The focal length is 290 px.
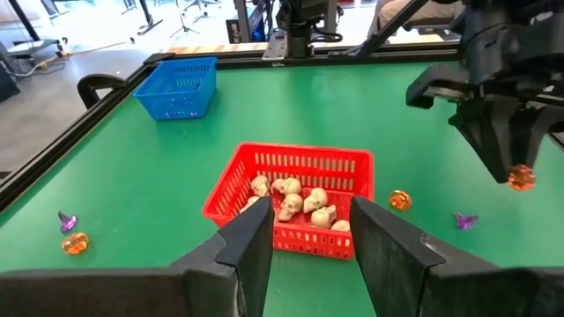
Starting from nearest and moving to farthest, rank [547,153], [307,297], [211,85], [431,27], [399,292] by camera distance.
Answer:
[399,292]
[307,297]
[547,153]
[211,85]
[431,27]

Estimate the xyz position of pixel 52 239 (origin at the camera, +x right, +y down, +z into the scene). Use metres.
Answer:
(-0.248, 0.084, 0.301)

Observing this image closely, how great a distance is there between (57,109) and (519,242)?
2.811 metres

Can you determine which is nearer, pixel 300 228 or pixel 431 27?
pixel 300 228

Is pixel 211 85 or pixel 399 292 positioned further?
pixel 211 85

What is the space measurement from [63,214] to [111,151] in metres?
0.138

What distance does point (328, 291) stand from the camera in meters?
0.243

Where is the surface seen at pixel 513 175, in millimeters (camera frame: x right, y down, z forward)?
(208, 13, 257)

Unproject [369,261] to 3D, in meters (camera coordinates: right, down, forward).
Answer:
(0.026, 0.031, 0.086)

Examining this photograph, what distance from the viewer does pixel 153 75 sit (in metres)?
0.525

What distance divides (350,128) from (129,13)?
4.393 meters

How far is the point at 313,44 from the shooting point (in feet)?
2.192

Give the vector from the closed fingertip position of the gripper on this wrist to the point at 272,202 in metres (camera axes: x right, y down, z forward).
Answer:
(-0.024, 0.028, 0.216)

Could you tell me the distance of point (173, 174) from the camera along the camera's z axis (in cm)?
37.9

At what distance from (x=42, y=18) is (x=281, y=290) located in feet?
15.366

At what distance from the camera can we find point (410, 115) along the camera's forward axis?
45.6cm

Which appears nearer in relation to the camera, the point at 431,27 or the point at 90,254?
the point at 90,254

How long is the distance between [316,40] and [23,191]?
589 millimetres

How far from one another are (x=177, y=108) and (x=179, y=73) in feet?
0.454

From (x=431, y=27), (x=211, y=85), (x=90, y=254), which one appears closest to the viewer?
(x=90, y=254)

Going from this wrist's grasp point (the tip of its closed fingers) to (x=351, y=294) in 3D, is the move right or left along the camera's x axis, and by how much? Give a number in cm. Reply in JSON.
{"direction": "right", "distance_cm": 4.6}

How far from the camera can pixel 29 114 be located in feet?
7.096

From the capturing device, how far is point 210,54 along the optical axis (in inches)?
27.75

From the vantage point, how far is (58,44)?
311.7 centimetres

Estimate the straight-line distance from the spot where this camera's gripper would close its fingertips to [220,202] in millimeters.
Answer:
187

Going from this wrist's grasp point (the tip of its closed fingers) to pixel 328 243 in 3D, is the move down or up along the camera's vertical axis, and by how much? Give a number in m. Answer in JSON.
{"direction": "down", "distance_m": 0.053}

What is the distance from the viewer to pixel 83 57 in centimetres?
309.6
